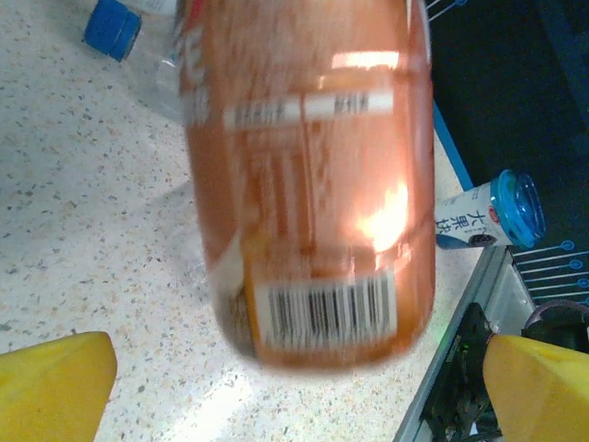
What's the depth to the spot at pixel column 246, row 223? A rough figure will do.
Close to 7 centimetres.
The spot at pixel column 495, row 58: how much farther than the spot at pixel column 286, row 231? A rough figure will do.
Around 49 centimetres deeper.
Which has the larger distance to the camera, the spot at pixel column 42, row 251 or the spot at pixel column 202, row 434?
The spot at pixel column 202, row 434 is the more distant one.
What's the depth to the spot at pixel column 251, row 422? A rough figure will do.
Roughly 25 centimetres.
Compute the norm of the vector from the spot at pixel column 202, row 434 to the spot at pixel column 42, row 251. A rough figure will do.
I get 14 centimetres.
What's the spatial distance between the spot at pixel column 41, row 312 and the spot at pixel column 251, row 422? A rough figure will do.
They're about 14 centimetres apart.
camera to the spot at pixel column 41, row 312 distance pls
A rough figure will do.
Approximately 18 centimetres.
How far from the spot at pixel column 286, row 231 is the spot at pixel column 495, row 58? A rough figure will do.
They're about 63 centimetres apart.
